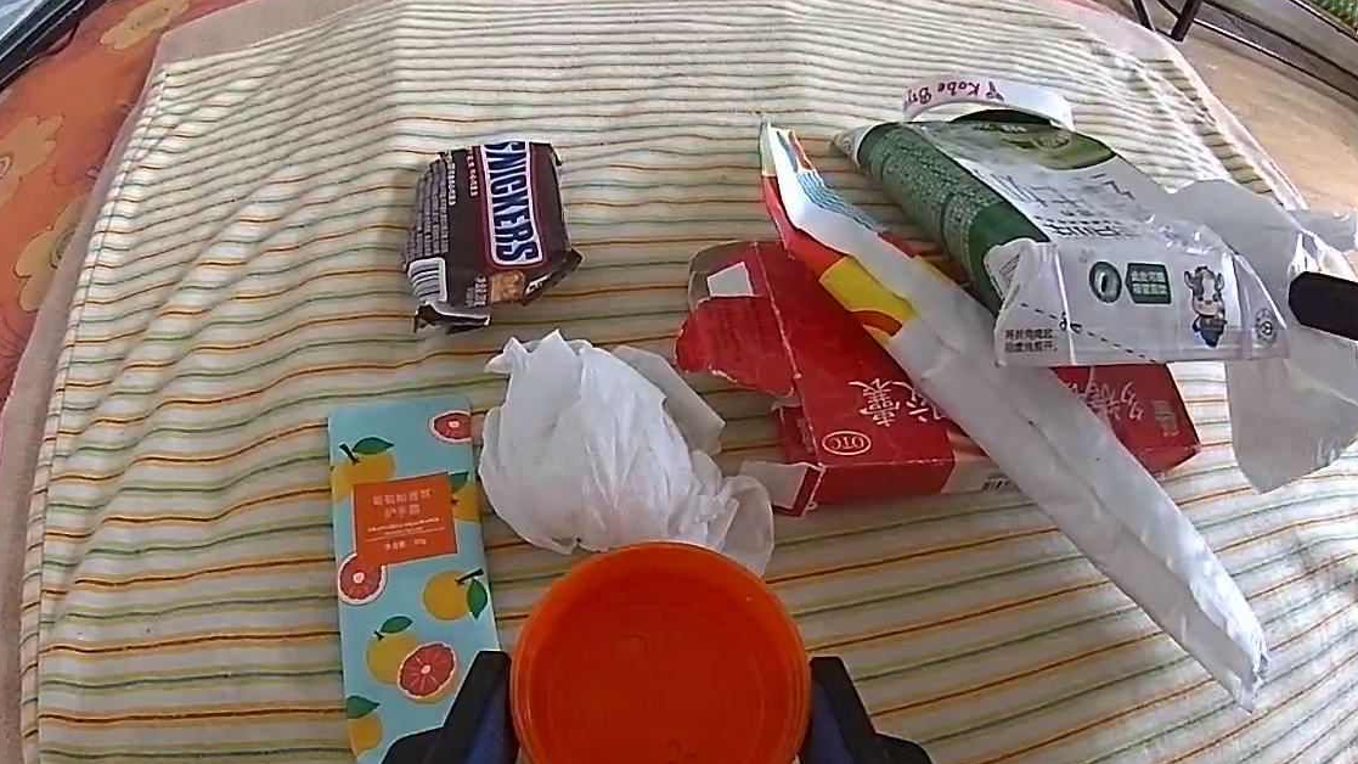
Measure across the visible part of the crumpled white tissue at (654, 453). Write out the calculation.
Physical span ≈ 6.9 cm
Endpoints: (481, 434), (786, 468)
Span in pixels = √((786 - 481)² + (468 - 434)²) = 307 px
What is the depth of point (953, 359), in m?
0.167
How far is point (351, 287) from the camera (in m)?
0.204
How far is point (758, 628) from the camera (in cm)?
11.7
